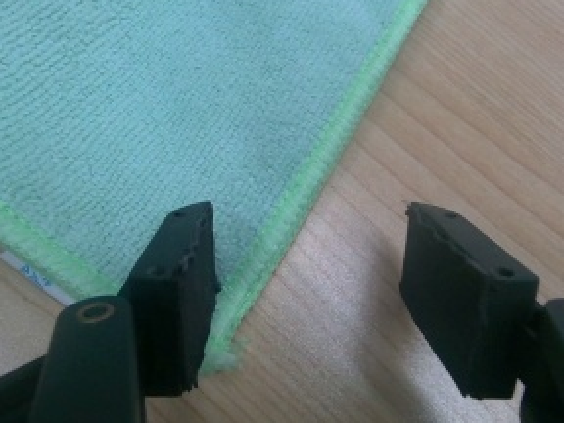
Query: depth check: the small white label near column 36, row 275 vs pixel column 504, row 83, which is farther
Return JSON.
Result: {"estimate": "pixel column 504, row 83"}
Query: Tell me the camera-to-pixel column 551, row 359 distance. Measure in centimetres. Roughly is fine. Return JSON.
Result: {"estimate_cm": 6}
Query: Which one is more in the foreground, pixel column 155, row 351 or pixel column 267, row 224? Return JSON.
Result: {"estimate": "pixel column 155, row 351"}
